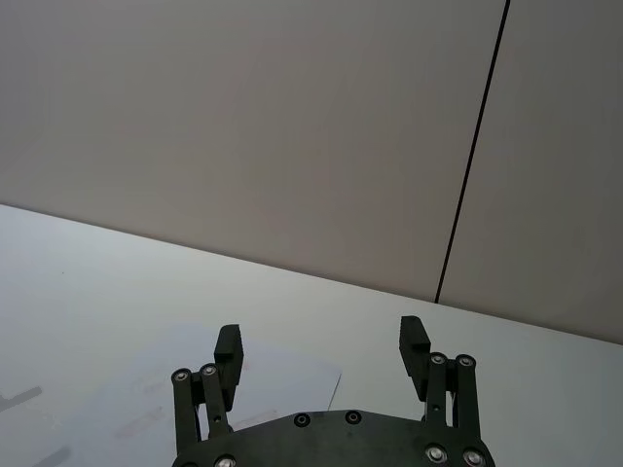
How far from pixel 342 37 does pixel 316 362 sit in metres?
0.37

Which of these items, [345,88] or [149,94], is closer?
[345,88]

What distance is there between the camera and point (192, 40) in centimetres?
49.9

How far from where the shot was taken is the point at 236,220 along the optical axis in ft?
1.92

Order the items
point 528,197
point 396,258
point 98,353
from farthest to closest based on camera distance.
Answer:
point 396,258 → point 528,197 → point 98,353

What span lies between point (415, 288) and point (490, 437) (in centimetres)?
22.0

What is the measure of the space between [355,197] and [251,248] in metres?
0.19

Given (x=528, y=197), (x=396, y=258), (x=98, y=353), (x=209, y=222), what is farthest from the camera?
(x=209, y=222)

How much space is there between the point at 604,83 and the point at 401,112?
20.2 cm

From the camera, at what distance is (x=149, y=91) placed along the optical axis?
547 mm

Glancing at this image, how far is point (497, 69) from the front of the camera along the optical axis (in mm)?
408

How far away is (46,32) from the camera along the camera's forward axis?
54.7cm

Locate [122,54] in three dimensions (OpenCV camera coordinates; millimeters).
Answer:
(-263, -252, 534)

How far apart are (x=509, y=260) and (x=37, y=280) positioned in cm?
61.8

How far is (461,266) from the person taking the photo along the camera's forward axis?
506mm

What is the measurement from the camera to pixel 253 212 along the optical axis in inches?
22.52

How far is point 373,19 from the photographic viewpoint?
426mm

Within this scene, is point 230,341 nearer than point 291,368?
Yes

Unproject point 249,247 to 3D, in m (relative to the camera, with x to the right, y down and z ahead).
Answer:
(-0.093, 0.022, 0.597)

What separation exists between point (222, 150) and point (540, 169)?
0.41 m

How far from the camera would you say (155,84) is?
1.770 ft

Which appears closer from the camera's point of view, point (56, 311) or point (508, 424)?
point (508, 424)

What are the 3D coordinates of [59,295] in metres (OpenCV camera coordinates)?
(-0.318, 0.079, 0.485)
